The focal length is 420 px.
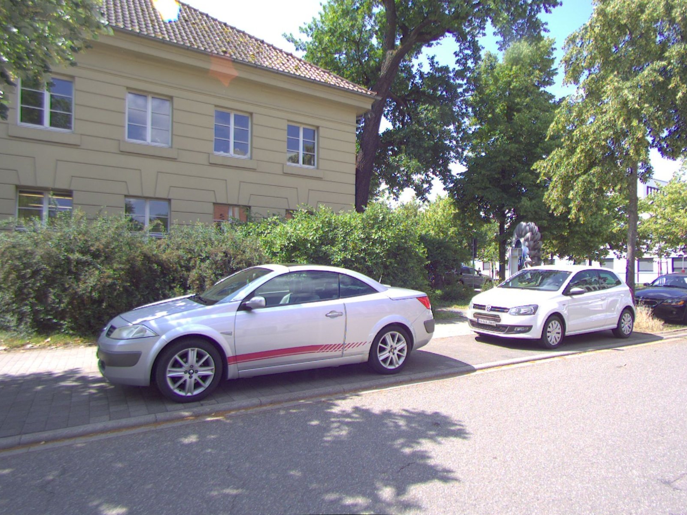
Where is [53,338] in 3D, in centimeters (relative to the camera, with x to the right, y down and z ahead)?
(-484, 131, 712)

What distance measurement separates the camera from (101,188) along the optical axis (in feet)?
41.0

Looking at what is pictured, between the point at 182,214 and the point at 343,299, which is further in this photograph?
the point at 182,214

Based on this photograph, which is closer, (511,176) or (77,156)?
(77,156)

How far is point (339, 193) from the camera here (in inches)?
652

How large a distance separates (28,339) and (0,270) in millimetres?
1398

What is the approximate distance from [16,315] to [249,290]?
540 cm

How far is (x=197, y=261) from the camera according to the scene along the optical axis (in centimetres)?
906

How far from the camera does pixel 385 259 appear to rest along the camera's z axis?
10573mm

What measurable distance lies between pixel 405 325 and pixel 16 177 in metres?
11.6

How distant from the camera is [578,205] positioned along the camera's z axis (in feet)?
35.5

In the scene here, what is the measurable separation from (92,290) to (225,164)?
773 centimetres

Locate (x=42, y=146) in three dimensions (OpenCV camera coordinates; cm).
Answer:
(-826, -291, 1174)

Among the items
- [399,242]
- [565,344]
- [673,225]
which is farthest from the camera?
[673,225]

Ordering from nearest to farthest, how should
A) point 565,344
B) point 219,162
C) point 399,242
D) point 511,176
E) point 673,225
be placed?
1. point 565,344
2. point 399,242
3. point 219,162
4. point 511,176
5. point 673,225

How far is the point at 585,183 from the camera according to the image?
443 inches

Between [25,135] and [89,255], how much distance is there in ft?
19.9

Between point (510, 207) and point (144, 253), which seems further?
point (510, 207)

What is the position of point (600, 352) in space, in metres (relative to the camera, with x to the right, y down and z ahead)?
(4.37, 1.56, 7.13)

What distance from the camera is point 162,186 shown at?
1331cm

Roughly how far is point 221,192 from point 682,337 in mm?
12982

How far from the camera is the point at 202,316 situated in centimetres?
447

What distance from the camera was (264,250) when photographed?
10391mm
